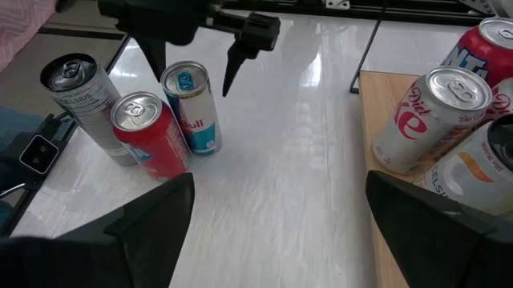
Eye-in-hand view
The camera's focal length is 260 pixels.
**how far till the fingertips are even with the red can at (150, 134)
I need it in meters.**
About 0.155 m.

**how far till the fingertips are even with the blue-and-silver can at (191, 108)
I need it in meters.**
About 0.189 m.

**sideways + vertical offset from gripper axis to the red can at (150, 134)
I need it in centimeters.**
Left: 11.8 cm; down: 2.8 cm.

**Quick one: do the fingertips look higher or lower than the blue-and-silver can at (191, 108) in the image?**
Lower.

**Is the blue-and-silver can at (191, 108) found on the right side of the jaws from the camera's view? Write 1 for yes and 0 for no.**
0

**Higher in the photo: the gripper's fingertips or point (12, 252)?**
The gripper's fingertips.

